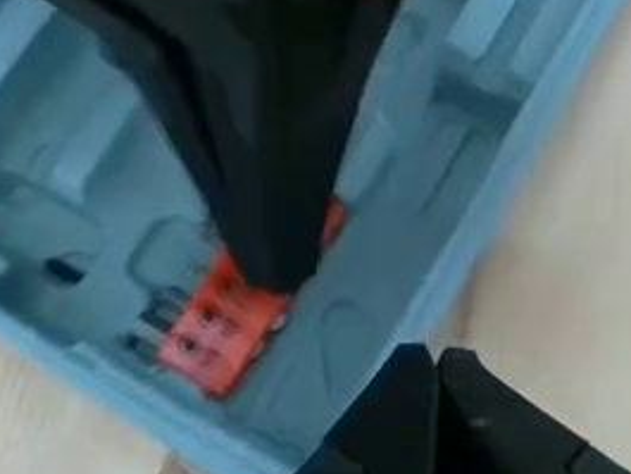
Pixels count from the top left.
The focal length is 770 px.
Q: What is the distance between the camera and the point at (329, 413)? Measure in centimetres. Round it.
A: Looks like 17 cm.
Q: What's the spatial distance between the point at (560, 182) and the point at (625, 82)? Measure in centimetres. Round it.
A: Somewhere around 3 cm.
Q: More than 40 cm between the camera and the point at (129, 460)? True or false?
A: False.
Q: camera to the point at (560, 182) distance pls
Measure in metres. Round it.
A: Around 0.18 m.
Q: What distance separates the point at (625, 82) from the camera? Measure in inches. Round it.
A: Depth: 8 in.
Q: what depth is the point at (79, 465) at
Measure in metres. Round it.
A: Its depth is about 0.18 m.
